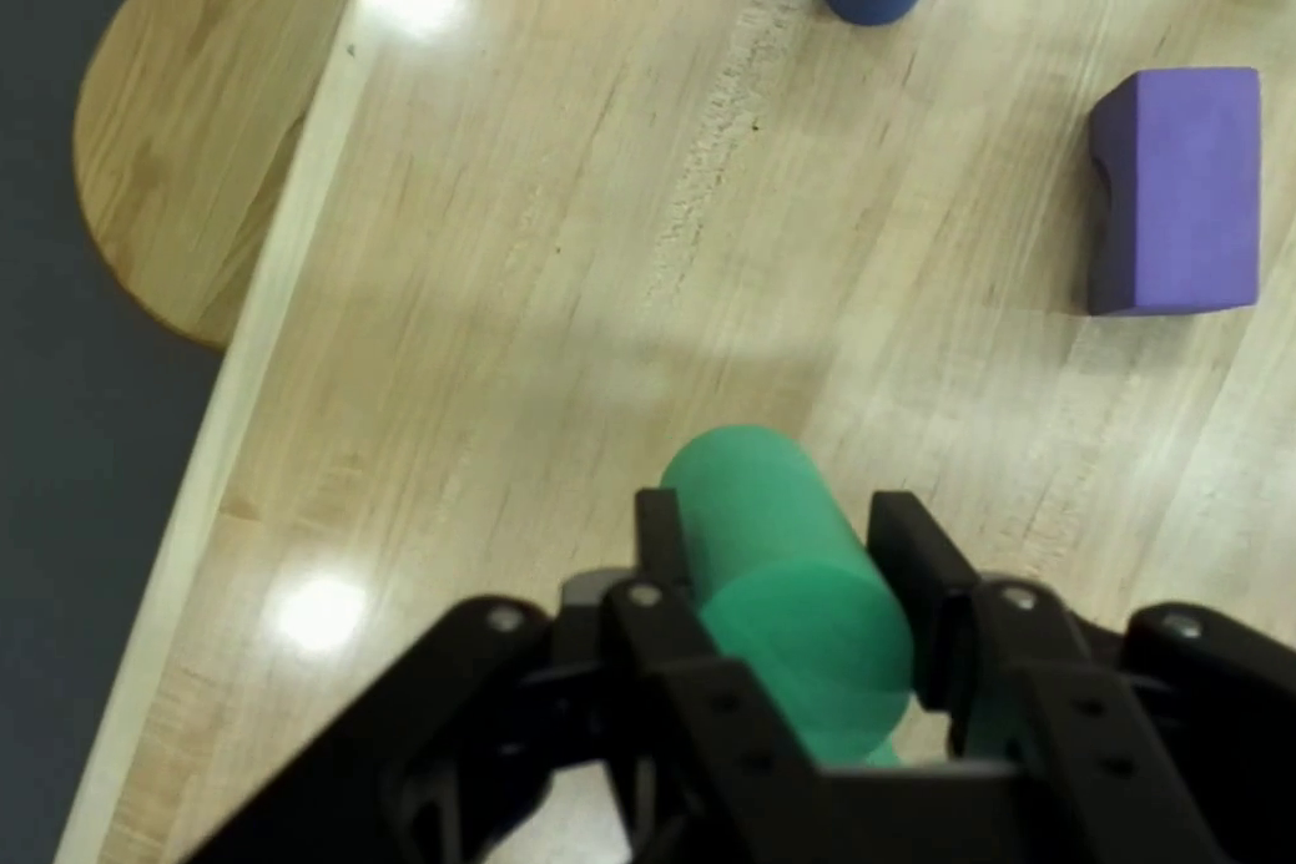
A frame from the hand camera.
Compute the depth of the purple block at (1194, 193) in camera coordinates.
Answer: about 12 in
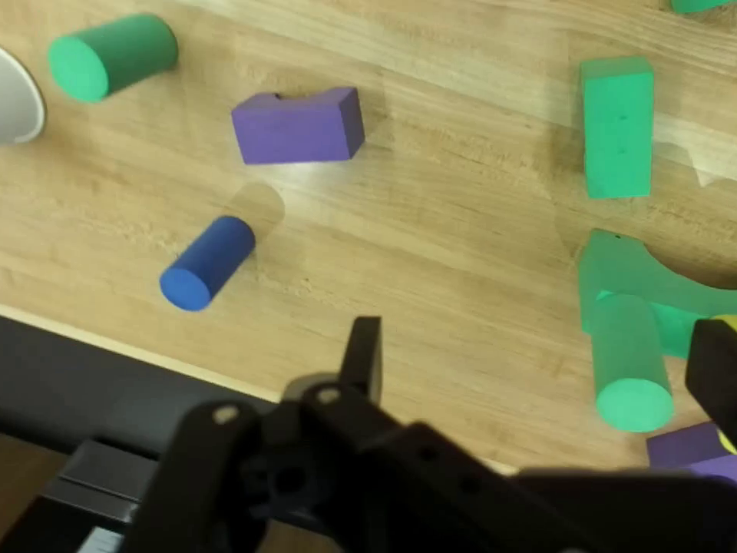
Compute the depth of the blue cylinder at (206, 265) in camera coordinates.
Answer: about 16 in
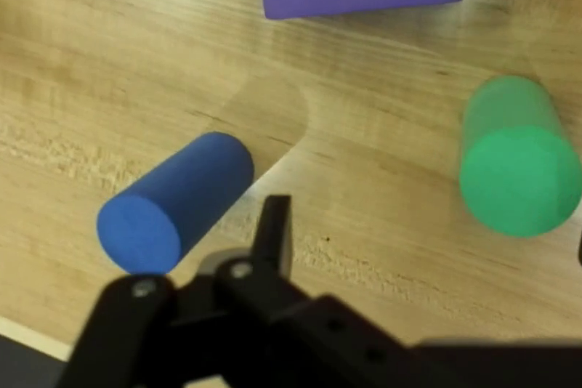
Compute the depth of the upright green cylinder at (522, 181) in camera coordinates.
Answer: about 7 in
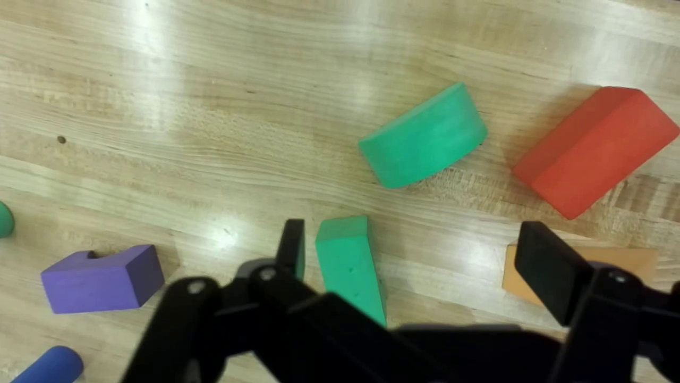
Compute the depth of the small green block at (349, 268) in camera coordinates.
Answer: about 11 in
